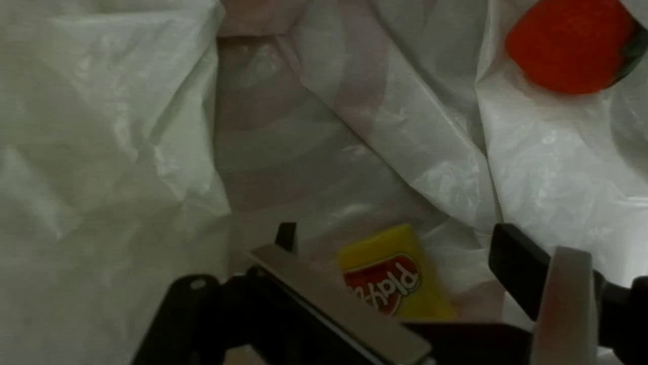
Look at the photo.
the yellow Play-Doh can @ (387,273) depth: 166 mm.
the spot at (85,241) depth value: 199 mm.
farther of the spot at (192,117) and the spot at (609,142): The spot at (192,117).
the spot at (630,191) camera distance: 140 mm.
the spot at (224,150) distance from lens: 194 mm.
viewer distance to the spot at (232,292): 110 mm.
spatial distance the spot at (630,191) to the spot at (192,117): 189 mm.
